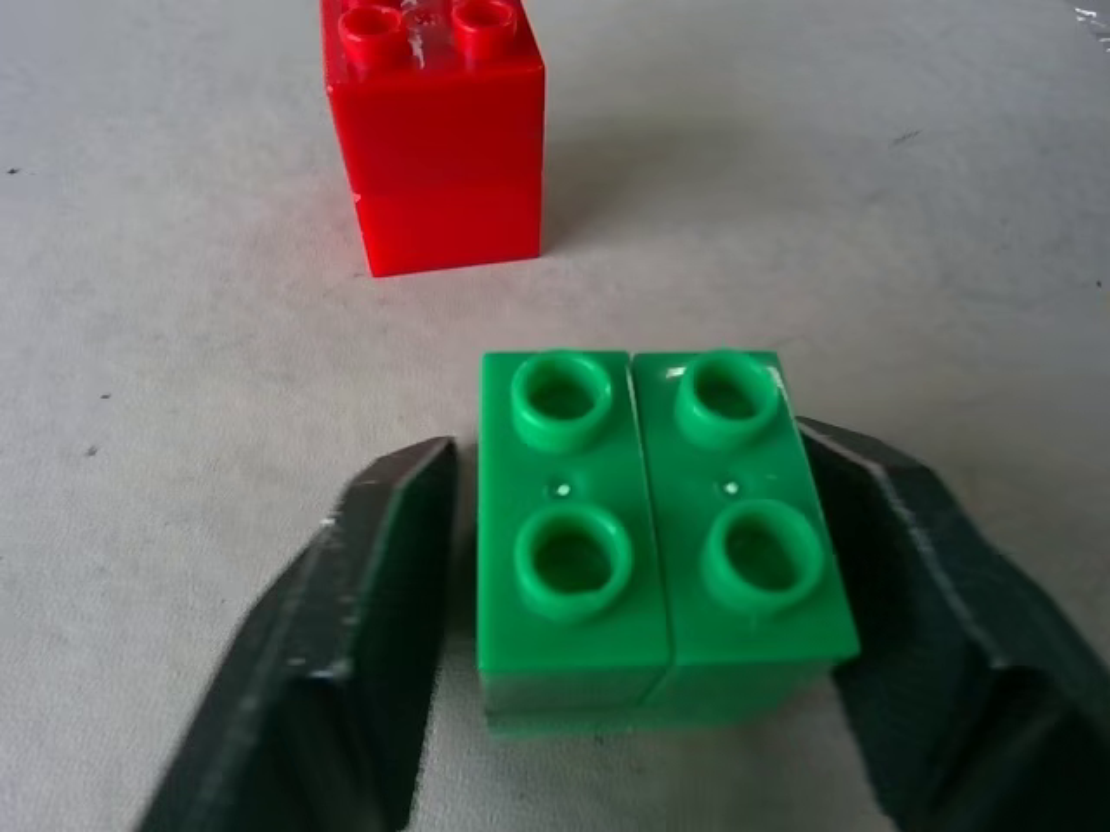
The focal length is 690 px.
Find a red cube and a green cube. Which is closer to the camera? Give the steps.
Red cube: pixel (443, 141), depth: about 10.3 cm
Green cube: pixel (659, 539), depth: about 7.1 cm
Depths: 7.1 < 10.3
Closer to the camera: green cube
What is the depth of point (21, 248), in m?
0.126
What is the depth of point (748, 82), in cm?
16.0
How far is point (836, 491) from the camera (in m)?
0.084
